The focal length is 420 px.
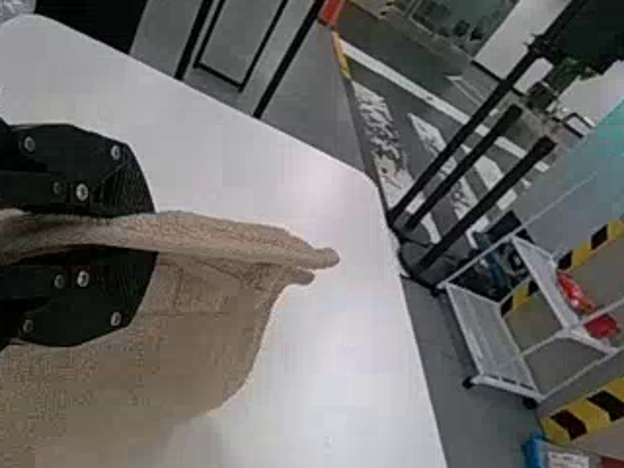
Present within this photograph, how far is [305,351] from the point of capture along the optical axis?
42.2cm

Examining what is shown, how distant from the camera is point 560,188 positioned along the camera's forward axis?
7.498 feet

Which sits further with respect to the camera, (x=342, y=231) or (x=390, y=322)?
(x=342, y=231)

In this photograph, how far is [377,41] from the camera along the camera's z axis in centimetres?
636.5

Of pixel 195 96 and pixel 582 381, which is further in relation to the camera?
pixel 582 381

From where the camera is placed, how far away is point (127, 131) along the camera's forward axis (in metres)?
0.508

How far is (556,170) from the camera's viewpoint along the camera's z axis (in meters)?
2.356

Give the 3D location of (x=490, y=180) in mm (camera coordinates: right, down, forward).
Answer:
(1790, -540, 4302)

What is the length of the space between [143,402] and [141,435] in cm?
2.4

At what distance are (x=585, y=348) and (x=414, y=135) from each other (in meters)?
2.585

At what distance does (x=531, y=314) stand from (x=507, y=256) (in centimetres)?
41.9

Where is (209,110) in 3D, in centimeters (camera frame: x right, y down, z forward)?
(-15.7, -19.0, 64.2)

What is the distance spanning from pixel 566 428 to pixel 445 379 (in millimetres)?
583

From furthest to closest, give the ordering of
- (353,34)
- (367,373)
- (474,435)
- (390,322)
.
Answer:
(353,34)
(474,435)
(390,322)
(367,373)

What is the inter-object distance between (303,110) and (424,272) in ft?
4.914

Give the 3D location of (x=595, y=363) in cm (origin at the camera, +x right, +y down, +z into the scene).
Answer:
(117.0, 53.6, 177.3)

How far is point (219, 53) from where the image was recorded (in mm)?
2878

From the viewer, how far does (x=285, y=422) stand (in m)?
0.358

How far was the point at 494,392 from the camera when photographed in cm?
191.4

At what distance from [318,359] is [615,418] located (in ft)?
6.169

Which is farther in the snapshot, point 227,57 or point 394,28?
point 394,28

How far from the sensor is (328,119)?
3.157m

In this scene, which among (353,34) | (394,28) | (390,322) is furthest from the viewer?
(394,28)
